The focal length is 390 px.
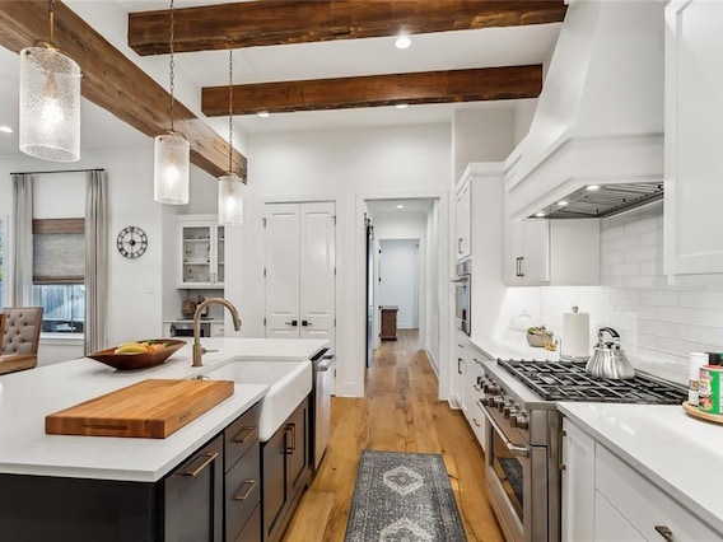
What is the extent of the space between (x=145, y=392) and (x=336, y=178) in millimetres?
3704

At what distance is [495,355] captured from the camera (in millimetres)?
2577

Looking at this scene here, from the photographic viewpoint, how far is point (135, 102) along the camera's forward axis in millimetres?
2793

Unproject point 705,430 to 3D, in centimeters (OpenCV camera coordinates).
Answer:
(107, 50, 127)

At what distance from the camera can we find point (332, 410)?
420cm

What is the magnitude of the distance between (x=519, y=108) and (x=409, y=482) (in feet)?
11.7

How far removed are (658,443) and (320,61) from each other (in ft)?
11.2

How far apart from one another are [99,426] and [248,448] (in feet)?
1.94

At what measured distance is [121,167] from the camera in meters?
5.07

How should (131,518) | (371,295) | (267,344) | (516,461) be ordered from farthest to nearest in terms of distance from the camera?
(371,295) > (267,344) > (516,461) > (131,518)

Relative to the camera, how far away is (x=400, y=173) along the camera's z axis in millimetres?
4623

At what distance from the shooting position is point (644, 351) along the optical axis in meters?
2.02

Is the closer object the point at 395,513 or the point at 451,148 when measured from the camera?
the point at 395,513

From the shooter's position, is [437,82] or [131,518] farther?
[437,82]

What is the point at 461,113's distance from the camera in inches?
165

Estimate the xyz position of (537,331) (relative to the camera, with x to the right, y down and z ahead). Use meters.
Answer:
(1.31, 0.45, 2.98)

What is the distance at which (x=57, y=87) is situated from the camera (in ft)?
4.41

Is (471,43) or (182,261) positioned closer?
(471,43)

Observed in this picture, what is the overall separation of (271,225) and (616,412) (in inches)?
159

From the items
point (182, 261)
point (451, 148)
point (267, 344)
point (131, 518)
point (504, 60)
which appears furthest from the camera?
point (182, 261)

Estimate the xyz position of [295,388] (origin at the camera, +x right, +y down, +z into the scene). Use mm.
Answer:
(-351, 627, 2089)

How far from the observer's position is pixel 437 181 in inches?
181

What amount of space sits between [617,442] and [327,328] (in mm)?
3700
